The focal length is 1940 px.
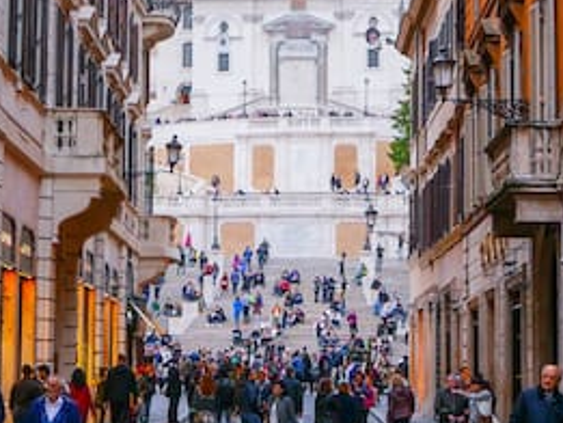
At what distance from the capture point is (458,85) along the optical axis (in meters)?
43.9

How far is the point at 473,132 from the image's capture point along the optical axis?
40.1m

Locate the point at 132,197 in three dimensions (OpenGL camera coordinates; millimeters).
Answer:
(-4045, 381, -52714)

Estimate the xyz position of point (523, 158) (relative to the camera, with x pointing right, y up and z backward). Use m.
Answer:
(3.38, 0.74, -27.16)

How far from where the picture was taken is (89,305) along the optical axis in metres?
44.6

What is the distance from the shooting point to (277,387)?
2918 centimetres

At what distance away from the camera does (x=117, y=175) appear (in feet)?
126

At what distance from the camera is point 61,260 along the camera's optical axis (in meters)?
39.0

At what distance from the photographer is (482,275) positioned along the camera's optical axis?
125 ft

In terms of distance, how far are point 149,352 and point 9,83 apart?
140ft

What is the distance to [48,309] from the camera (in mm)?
35807

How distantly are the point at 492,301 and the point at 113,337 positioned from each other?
54.5ft

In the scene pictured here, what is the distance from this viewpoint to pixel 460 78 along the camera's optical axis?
42.9m

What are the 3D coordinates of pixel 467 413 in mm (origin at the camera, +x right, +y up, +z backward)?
(2680, -2914, -28077)

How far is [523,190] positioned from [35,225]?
35.6 feet

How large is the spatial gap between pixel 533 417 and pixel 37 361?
745 inches
